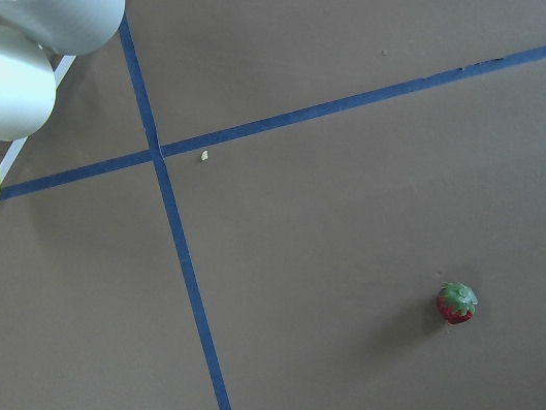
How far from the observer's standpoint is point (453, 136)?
0.399 m

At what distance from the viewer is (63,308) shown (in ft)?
1.360

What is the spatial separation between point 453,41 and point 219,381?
34.9 centimetres

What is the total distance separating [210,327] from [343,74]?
242 millimetres

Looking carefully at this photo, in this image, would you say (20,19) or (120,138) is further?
(120,138)

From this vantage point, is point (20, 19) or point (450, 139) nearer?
point (20, 19)

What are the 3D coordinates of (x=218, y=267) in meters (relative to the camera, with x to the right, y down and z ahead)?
(-0.046, 0.053, 0.410)

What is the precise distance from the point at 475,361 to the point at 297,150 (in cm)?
23.6

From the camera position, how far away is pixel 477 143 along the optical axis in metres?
0.399

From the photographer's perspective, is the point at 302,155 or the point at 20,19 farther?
the point at 302,155

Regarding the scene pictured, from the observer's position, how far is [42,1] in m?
0.261

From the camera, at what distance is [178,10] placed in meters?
0.397

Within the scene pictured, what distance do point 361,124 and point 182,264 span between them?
0.632 feet

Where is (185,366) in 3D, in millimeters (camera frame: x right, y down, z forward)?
(-75, 138, 416)

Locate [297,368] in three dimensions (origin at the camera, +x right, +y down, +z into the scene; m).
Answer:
(0.021, 0.139, 0.414)

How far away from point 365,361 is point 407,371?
36mm

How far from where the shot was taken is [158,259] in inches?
16.16

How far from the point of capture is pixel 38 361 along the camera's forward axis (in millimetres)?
418

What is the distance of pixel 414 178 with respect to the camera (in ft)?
1.318

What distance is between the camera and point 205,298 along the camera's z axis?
41.2 cm

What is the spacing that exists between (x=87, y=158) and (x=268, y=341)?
21.8 cm
